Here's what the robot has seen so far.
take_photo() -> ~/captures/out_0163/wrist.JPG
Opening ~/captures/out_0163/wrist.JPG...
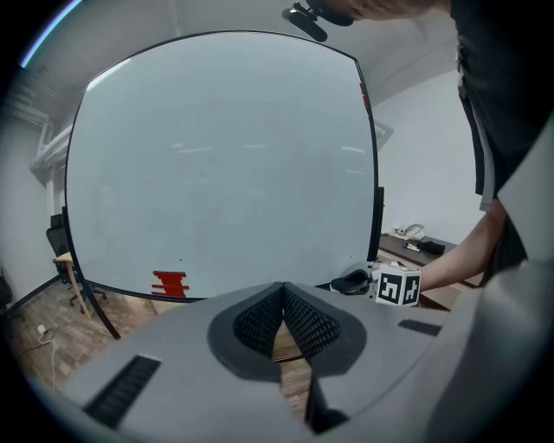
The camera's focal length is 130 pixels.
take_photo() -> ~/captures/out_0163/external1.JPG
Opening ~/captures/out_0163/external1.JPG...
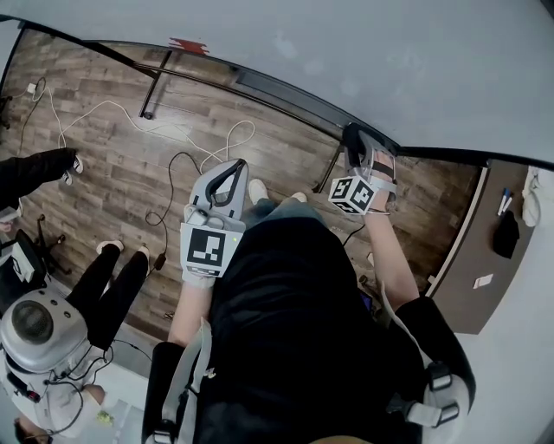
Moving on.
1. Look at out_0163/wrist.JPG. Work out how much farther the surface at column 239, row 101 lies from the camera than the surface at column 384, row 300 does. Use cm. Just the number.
5.1
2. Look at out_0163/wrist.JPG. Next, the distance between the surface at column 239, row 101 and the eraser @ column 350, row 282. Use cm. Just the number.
56.5
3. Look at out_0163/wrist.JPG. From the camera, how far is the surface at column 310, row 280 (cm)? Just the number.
37.6
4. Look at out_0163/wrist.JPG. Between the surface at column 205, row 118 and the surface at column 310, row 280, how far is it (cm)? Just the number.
52.6
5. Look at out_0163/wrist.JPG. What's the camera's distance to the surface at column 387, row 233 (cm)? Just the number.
117.9
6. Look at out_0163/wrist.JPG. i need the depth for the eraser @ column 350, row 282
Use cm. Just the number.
32.2
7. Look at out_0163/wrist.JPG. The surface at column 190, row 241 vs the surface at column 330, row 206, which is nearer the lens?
surface at column 190, row 241
